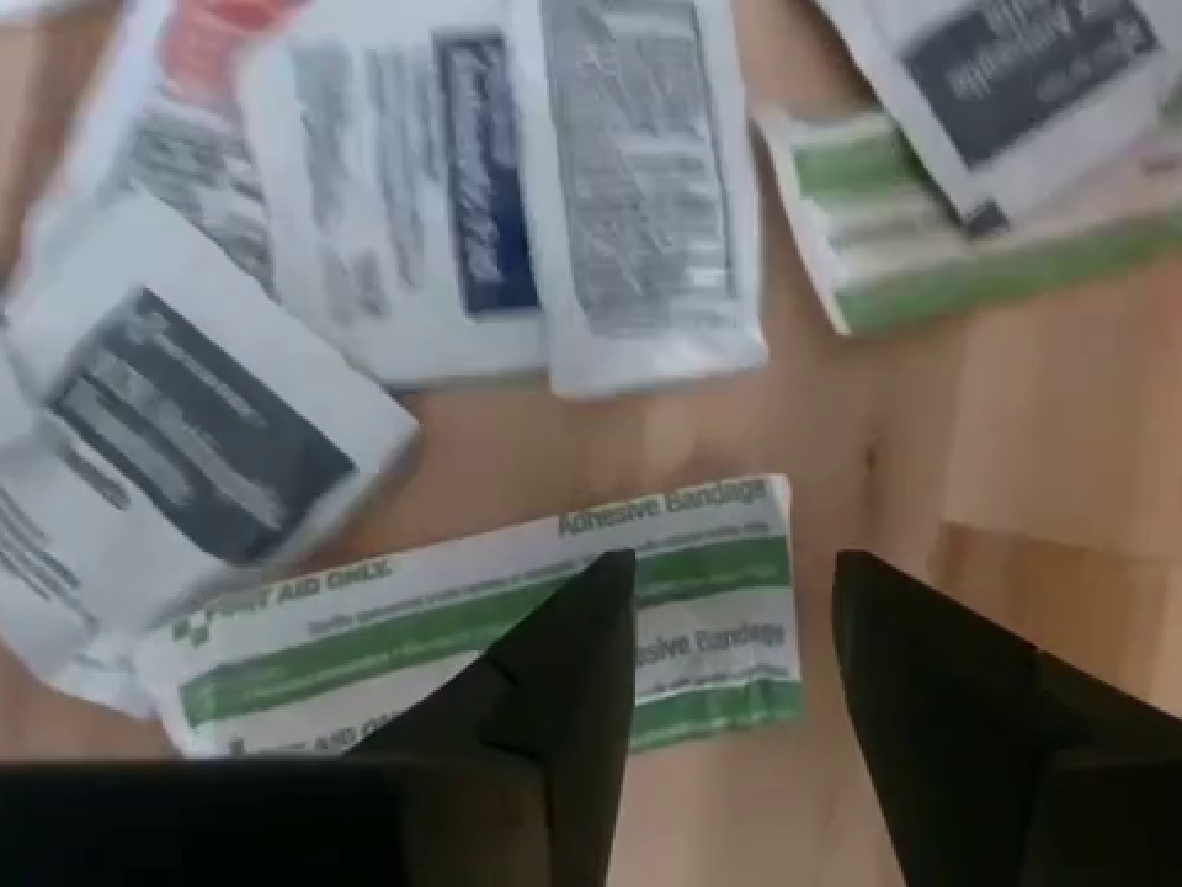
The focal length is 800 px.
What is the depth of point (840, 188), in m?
0.11
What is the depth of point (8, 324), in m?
0.10
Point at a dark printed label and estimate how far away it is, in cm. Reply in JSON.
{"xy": [225, 457], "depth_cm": 10.1}
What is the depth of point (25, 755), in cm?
10.1
